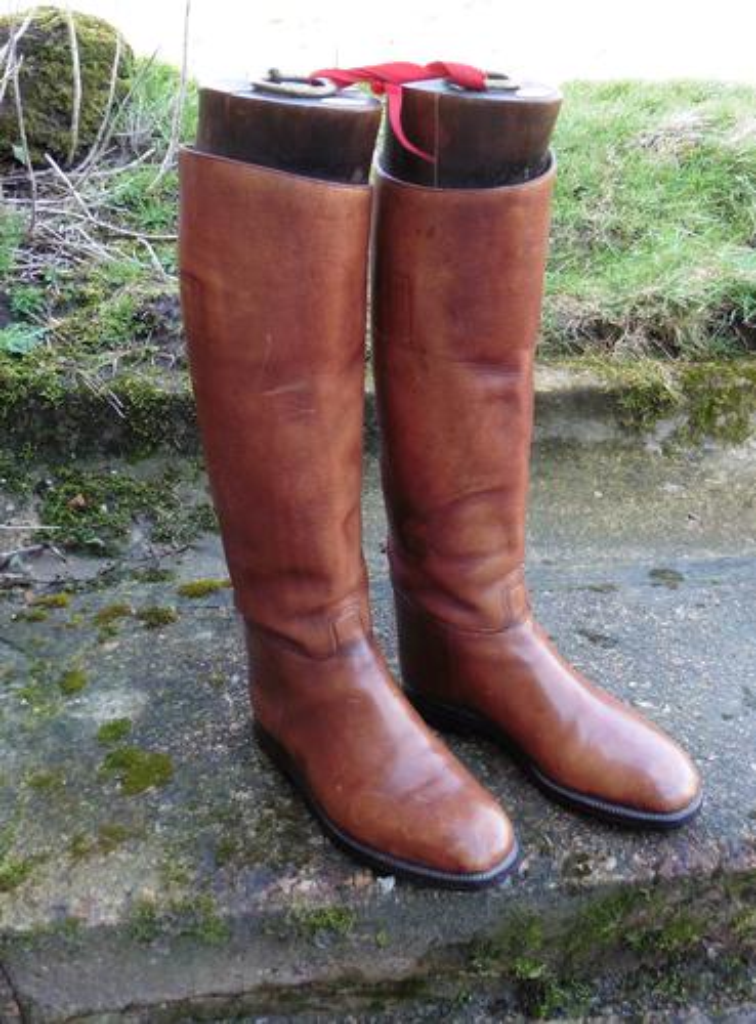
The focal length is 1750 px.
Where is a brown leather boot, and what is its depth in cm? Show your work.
Pixel: (310, 519)
Opposite edges: (230, 162), (396, 869)
Apparent size = sqrt((396 - 230)**2 + (869 - 162)**2) = 726 px
Actual size ~ 43.3 cm
Depth = focal length * actual size / apparent size = 1750 * 43.3 / 726 = 104.4 cm
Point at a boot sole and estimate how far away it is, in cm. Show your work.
Pixel: (541, 779)
Opposite edges: (406, 695), (675, 828)
Apparent size = sqrt((675 - 406)**2 + (828 - 695)**2) = 300 px
Actual size ~ 19.8 cm
Depth = focal length * actual size / apparent size = 1750 * 19.8 / 300 = 115.5 cm
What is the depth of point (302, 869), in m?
1.066
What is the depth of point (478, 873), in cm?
103.8
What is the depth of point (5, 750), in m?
1.153
